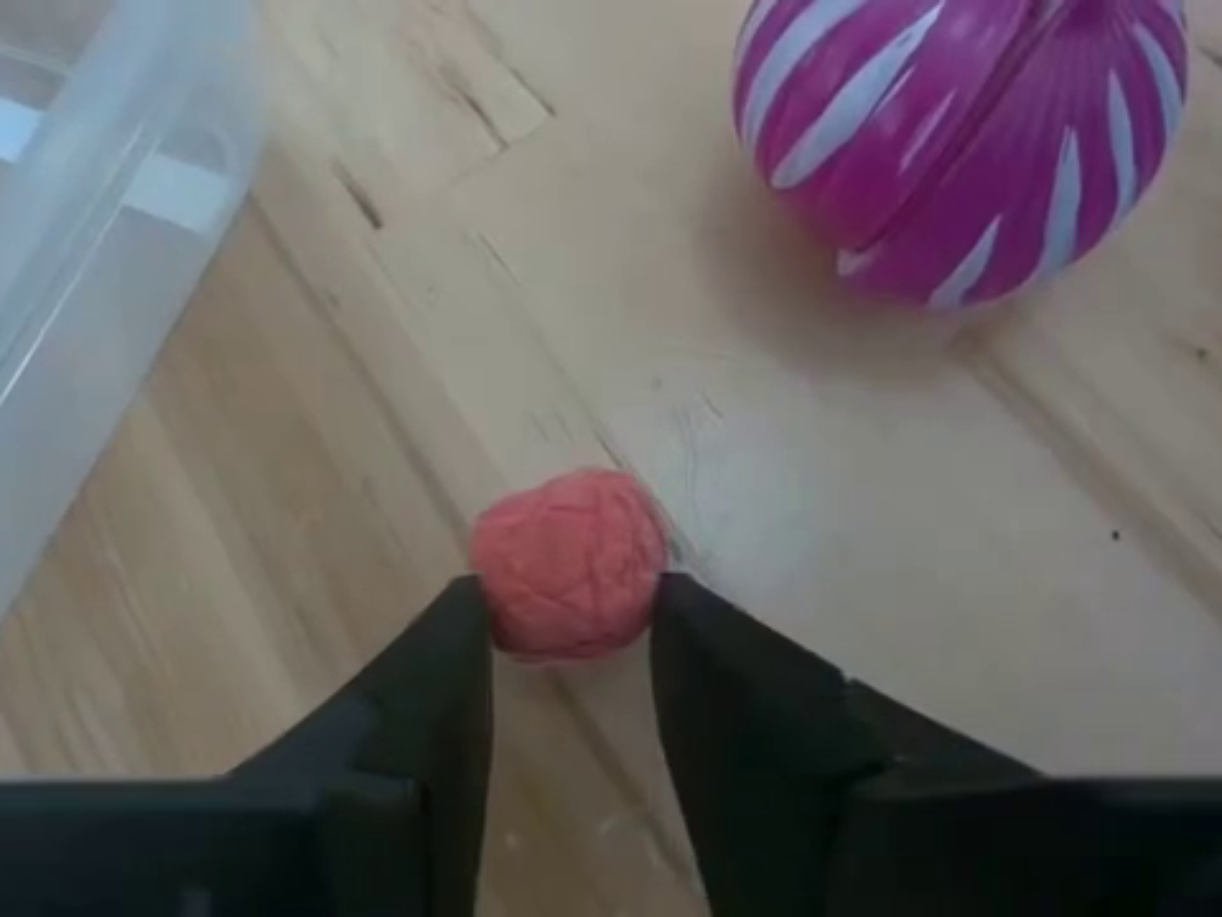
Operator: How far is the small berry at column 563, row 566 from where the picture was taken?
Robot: 97 millimetres, roughly.
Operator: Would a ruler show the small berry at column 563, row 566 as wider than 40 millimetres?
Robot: No
